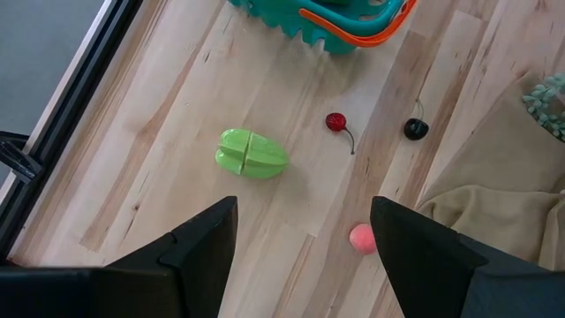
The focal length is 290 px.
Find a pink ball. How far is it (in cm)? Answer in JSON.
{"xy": [362, 238], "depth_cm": 30.4}
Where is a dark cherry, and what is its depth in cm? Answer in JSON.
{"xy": [416, 130], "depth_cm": 32.0}
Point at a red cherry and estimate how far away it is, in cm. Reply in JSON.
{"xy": [335, 123], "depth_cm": 32.5}
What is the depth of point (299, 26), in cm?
32.3
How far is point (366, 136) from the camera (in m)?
0.337
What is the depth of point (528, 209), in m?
0.313
